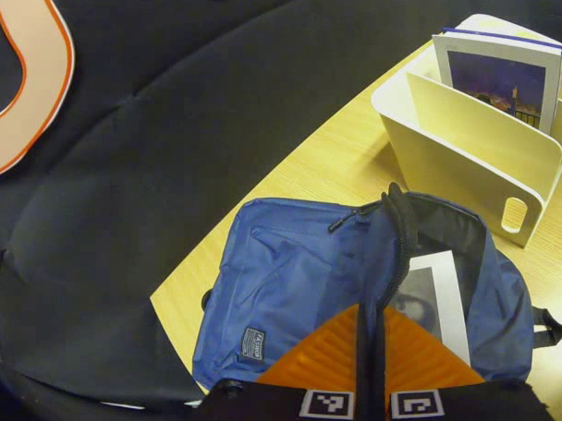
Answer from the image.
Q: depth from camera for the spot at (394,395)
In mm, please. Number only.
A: 65
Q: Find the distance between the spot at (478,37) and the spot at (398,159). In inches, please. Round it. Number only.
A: 9
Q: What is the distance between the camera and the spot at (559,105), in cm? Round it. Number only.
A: 23
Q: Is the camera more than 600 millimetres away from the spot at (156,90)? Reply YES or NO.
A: NO
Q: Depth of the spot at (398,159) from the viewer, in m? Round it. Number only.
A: 0.39
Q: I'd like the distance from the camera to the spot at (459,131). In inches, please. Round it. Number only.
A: 13
